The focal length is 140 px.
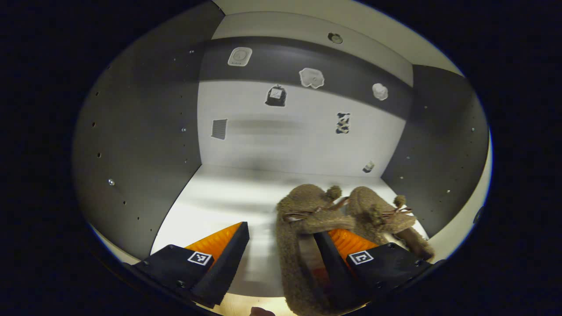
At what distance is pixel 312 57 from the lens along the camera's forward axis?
18.4 cm

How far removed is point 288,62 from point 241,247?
30.8cm

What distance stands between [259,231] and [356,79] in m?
0.345

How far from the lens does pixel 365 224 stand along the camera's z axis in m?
0.143

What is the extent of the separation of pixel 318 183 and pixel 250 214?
17.0 centimetres

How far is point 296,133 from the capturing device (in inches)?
10.68

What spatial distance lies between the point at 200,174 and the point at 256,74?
24.5cm

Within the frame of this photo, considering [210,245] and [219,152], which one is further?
[219,152]

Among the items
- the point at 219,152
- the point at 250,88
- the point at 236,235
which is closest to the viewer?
the point at 236,235

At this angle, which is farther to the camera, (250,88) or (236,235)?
(250,88)

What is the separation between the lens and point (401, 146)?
0.922 feet

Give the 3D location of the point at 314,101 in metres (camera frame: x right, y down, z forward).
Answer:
(0.063, -0.122, 0.235)

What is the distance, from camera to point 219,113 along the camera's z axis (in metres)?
0.237

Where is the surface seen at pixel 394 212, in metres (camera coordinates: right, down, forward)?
(0.140, 0.074, 0.119)

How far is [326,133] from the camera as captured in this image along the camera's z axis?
273 mm

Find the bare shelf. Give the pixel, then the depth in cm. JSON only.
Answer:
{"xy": [219, 206], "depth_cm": 20.0}

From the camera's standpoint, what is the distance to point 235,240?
0.105 m

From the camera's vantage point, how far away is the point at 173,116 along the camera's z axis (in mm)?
159
